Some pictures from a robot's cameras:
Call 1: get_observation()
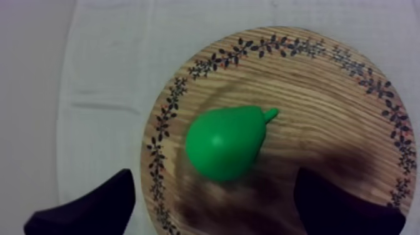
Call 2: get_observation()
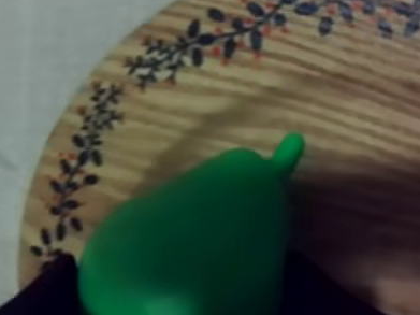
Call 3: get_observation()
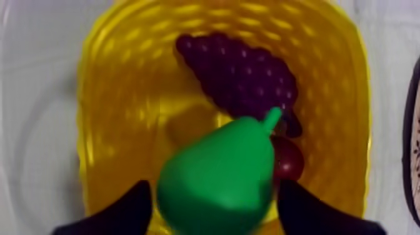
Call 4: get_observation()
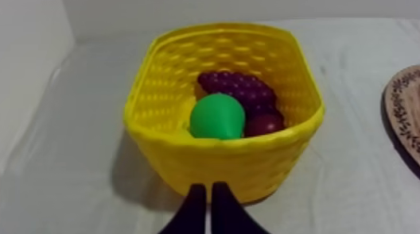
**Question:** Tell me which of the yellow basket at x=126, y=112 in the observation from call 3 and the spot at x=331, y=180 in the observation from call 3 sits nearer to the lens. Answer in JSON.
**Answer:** {"estimate": "spot at x=331, y=180 in the observation from call 3"}

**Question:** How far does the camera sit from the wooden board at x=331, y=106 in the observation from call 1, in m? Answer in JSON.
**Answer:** {"estimate_m": 0.23}

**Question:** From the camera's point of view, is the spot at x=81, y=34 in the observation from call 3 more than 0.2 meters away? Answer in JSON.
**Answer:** {"estimate": true}

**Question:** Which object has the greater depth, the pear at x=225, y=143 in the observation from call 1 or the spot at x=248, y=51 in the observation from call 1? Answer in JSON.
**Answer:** {"estimate": "spot at x=248, y=51 in the observation from call 1"}

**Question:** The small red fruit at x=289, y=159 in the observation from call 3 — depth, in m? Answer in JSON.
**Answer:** {"estimate_m": 0.20}

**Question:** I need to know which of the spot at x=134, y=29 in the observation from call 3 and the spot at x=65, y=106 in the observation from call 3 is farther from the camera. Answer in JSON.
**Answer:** {"estimate": "spot at x=65, y=106 in the observation from call 3"}

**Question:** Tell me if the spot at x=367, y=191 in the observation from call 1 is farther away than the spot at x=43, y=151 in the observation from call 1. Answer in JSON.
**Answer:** {"estimate": false}

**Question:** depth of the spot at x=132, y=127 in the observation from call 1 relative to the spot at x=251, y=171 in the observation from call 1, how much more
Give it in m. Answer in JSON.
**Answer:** {"estimate_m": 0.07}

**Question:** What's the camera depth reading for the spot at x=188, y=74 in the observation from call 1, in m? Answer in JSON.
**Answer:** {"estimate_m": 0.29}

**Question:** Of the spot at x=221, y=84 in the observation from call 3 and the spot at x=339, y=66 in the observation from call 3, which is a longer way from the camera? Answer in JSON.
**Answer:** {"estimate": "spot at x=221, y=84 in the observation from call 3"}

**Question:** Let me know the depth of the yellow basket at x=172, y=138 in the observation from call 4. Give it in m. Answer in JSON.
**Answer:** {"estimate_m": 0.24}

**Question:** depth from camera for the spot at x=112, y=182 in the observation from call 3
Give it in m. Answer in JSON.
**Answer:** {"estimate_m": 0.17}

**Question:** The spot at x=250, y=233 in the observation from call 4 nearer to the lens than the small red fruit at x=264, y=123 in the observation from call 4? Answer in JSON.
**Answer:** {"estimate": true}

